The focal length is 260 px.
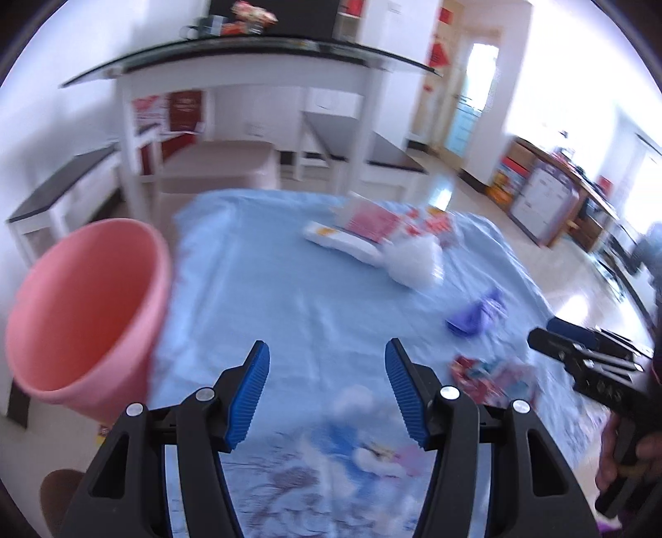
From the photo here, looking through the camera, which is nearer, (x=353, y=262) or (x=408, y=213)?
(x=353, y=262)

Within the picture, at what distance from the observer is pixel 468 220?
40.9cm

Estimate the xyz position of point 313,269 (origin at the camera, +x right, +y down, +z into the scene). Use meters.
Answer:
(-0.018, -0.012, 0.273)

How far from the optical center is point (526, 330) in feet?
0.857

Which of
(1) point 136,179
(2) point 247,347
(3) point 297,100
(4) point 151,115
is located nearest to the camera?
(2) point 247,347

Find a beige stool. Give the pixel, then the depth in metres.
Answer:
[219,165], 0.475 metres

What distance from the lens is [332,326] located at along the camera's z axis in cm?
22.7

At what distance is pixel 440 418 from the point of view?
65mm

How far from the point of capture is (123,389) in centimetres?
14.0

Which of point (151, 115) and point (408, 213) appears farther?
point (151, 115)

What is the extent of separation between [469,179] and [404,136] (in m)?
1.124

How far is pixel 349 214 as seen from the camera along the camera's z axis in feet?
1.052

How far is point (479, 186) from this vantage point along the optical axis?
2.244 meters

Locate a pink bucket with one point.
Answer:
(82, 306)

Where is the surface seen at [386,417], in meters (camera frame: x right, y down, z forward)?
(0.043, 0.105, 0.172)

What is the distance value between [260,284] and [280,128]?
1.687 metres

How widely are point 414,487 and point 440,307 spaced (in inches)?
7.54

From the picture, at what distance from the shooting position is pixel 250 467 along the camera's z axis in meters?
0.130

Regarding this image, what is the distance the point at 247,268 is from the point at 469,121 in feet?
10.965
